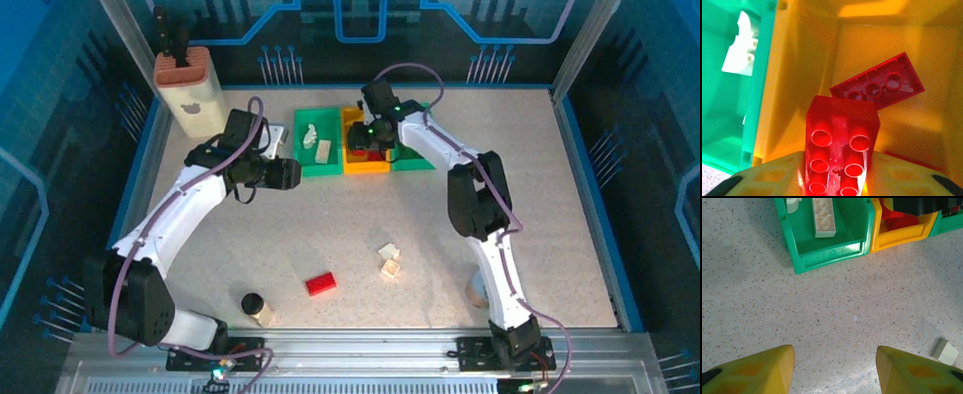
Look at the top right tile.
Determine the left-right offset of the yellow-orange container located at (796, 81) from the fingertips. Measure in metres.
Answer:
Looks like 0.025 m to the left.
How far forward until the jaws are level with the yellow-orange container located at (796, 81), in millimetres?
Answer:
28 mm or so.
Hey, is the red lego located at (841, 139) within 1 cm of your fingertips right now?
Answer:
nope
